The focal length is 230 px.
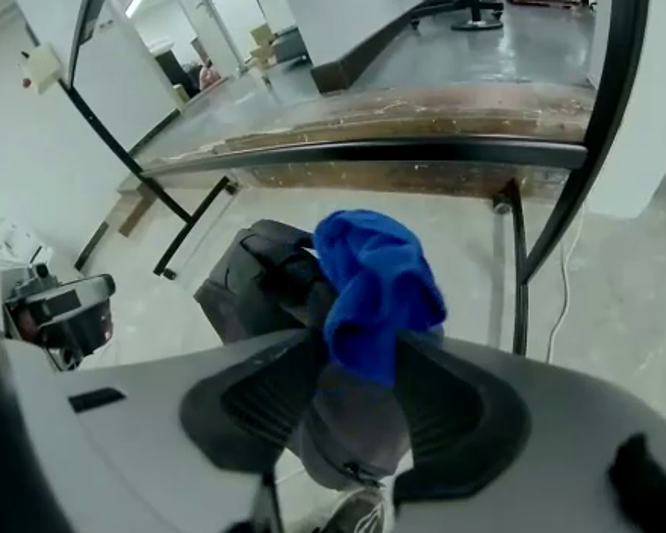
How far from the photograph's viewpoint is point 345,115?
1.770ft

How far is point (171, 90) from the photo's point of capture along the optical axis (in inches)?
79.11

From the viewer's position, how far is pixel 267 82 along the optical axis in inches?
43.09

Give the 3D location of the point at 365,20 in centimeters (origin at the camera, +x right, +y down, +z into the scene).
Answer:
(12.4, -105.3, 63.2)

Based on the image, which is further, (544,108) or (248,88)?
(248,88)

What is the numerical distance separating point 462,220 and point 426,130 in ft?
0.917

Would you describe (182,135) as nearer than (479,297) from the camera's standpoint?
No

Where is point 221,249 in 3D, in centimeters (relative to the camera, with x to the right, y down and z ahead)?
(-47.7, -6.2, 93.7)

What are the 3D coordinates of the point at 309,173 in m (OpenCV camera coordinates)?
(-0.093, -0.349, 0.814)

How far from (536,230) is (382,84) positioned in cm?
64.1

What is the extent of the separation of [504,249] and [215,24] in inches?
144.00

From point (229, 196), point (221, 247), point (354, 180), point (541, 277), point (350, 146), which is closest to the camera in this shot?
point (350, 146)

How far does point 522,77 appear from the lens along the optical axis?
1.193 feet

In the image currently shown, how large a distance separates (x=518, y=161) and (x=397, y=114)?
0.391 m

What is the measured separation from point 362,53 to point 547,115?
28.43 inches

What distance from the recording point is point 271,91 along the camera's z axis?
3.162 feet

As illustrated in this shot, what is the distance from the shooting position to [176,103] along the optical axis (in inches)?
83.99

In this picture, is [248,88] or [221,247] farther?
[248,88]

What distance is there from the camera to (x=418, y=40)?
0.733 metres

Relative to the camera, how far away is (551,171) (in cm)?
39.9

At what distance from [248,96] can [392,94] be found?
1.049m

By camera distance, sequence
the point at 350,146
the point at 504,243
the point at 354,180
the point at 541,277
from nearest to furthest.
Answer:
1. the point at 350,146
2. the point at 541,277
3. the point at 504,243
4. the point at 354,180

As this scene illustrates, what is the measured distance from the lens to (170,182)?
4.867 ft
